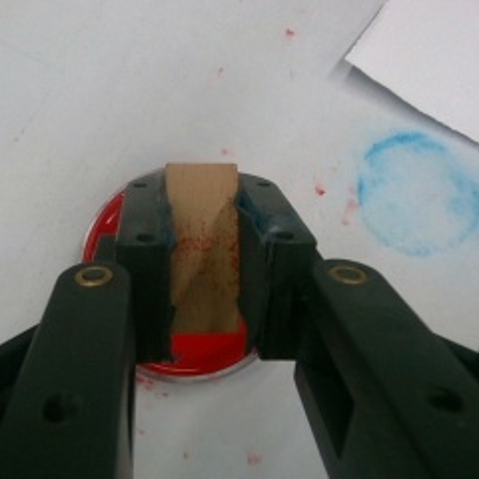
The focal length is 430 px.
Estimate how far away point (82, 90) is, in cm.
19.2
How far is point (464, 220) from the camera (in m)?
0.163
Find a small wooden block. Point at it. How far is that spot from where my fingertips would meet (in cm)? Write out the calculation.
Where the fingertips would meet: at (195, 221), depth ≈ 10.8 cm
Small wooden block: at (200, 184), depth ≈ 10.4 cm
Ahead = object depth - fingertip depth = 10.4 - 10.8 = -0.4 cm
Right of the fingertips ≈ 0.1 cm
Down from the fingertips ≈ -0.9 cm
Straight-line distance = √(ahead² + right² + down²) = √((-0.4)² + 0.1² + (-0.9)²) = 1.0 cm
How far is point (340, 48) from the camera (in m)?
0.182
